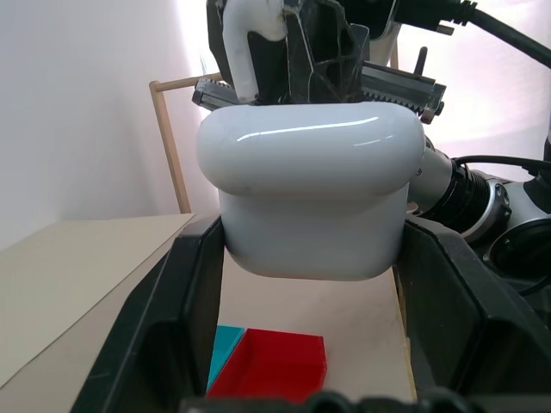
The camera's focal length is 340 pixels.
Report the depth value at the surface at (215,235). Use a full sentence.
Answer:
The camera is separated from the surface at (215,235) by 8.8 cm.
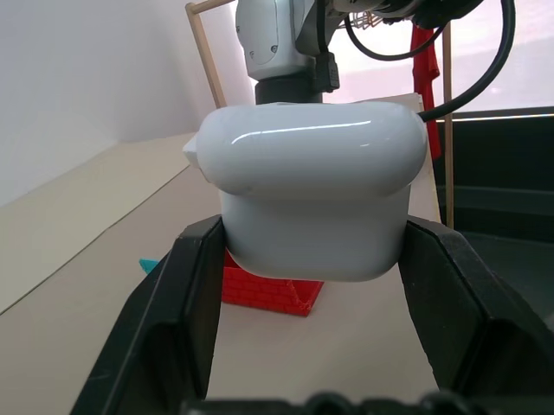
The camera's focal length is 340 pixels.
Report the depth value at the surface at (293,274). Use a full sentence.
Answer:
The camera is separated from the surface at (293,274) by 9.6 cm.
